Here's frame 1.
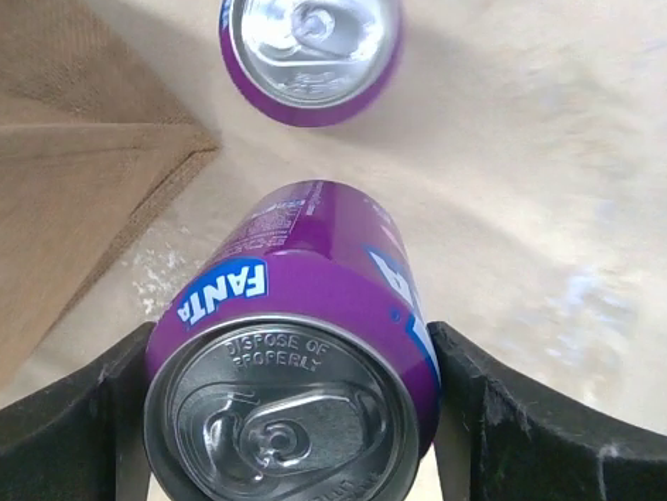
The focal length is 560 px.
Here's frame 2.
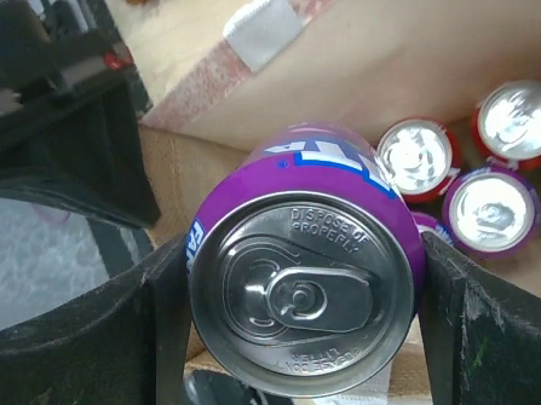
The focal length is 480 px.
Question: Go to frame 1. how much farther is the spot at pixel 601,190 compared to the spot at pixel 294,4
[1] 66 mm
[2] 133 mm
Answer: [2] 133 mm

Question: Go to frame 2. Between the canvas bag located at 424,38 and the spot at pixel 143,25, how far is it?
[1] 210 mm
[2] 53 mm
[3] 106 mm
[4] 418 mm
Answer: [4] 418 mm

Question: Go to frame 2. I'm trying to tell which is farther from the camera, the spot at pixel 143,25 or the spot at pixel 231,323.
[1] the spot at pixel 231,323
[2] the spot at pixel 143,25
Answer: [2] the spot at pixel 143,25

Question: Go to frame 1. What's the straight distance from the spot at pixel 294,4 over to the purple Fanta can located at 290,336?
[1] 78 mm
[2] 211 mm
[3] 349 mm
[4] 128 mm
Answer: [4] 128 mm

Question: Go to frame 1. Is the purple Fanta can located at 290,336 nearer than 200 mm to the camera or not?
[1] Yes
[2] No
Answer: [1] Yes

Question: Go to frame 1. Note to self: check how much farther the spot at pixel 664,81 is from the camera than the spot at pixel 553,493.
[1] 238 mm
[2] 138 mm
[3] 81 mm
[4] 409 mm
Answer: [1] 238 mm

